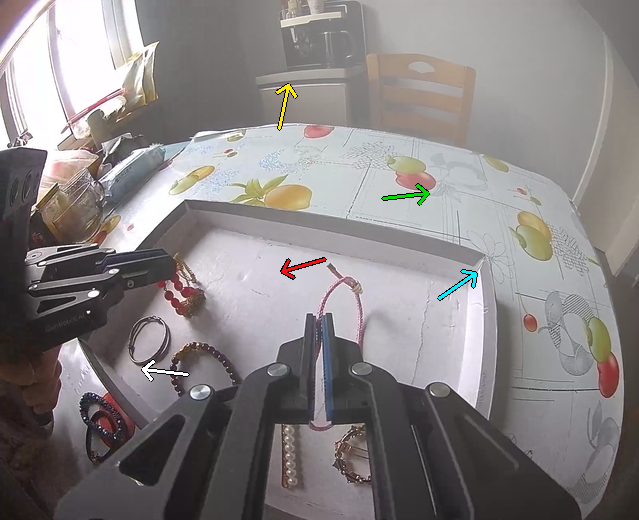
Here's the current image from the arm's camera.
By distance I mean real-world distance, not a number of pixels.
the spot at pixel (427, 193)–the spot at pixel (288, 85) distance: 86.0 centimeters
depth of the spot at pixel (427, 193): 26.0 centimeters
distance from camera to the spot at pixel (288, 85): 79.7 centimeters
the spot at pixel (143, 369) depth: 15.4 centimeters
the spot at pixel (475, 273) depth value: 15.8 centimeters
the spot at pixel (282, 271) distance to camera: 20.6 centimeters
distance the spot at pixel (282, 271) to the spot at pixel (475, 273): 15.6 centimeters
